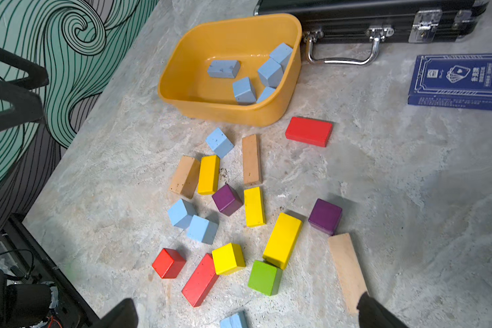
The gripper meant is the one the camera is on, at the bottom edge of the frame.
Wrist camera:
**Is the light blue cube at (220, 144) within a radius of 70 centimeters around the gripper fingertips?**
Yep.

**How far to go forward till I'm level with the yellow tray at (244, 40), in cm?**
Still 41 centimeters.

